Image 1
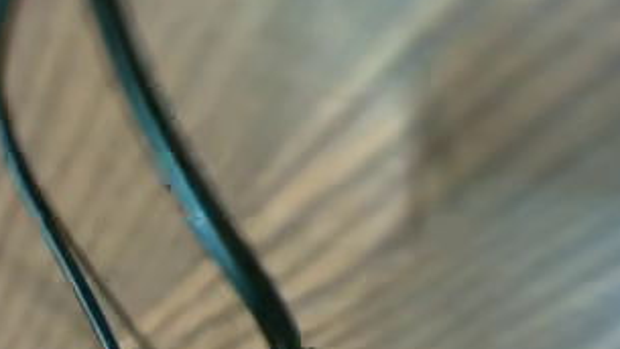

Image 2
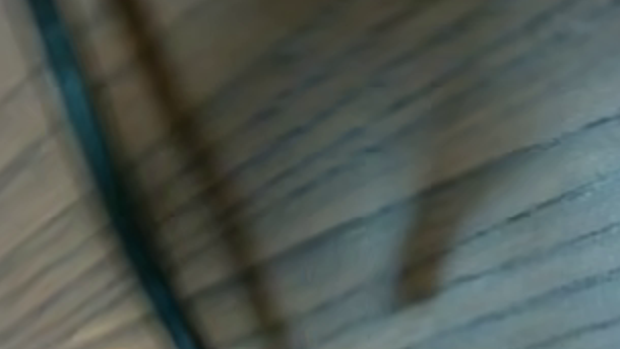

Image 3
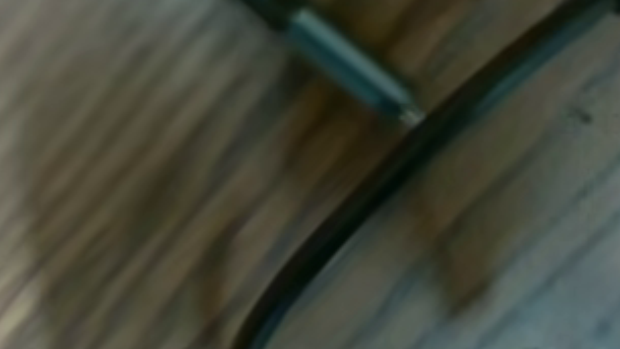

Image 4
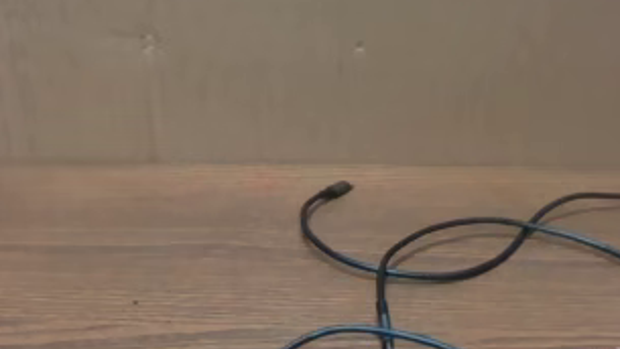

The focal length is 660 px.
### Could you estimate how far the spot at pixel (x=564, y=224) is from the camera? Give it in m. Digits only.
0.526

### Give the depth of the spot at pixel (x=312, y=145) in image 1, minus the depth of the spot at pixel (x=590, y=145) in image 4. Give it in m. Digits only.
-0.471

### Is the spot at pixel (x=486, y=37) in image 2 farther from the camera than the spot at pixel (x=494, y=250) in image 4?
No.

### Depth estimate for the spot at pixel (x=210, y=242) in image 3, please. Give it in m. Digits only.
0.116

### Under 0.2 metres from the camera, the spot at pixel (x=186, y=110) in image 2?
Yes.

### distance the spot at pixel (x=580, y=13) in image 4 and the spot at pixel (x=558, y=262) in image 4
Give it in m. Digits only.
0.231

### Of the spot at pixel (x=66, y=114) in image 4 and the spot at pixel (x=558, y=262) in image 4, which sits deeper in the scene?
spot at pixel (x=66, y=114) in image 4

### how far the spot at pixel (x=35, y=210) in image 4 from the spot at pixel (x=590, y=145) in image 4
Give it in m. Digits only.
0.503

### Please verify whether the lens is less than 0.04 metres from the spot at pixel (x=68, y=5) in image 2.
No.

